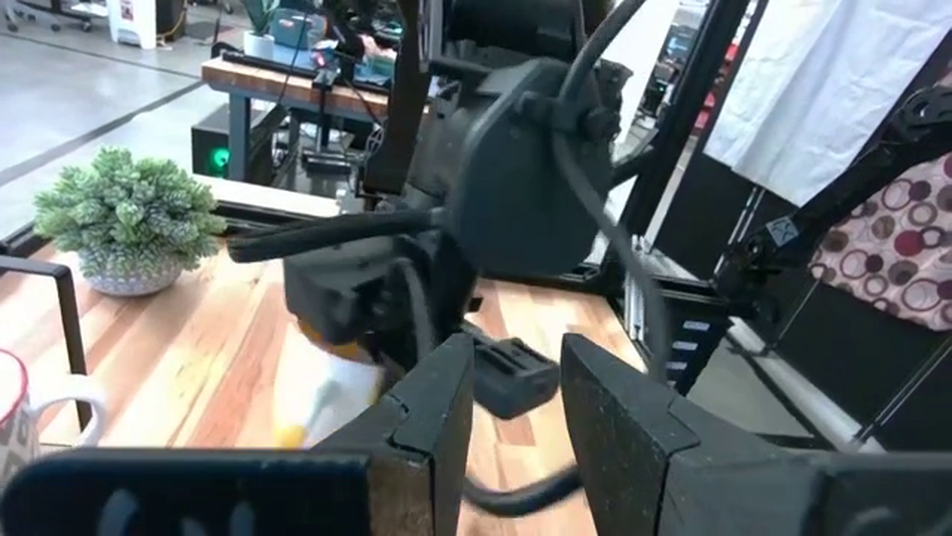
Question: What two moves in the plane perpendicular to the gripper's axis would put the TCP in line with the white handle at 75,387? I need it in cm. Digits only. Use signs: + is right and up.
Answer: (-21.0, -7.9)

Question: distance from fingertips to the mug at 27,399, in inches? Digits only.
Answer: 9.8

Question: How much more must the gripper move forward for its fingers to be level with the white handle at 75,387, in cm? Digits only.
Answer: 10.4

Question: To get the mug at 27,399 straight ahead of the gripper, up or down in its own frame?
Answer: down

